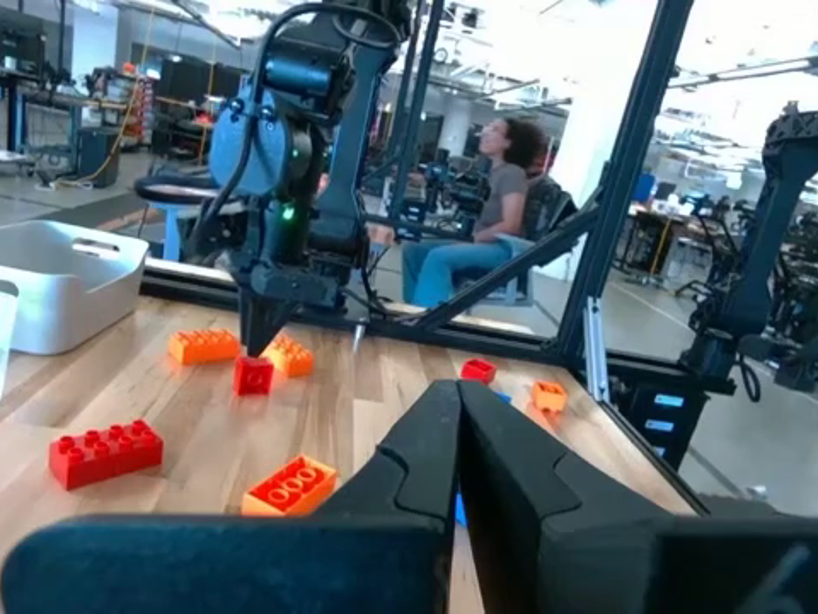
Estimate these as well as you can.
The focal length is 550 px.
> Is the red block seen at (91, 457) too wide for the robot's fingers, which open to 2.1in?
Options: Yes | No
No
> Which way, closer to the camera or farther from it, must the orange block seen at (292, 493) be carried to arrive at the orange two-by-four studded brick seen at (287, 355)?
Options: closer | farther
farther
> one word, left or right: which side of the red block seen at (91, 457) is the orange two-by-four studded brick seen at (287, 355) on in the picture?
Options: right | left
right
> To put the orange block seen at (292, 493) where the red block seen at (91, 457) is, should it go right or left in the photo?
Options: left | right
left
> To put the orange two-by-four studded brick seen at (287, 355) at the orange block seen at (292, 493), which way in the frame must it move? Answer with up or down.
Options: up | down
down
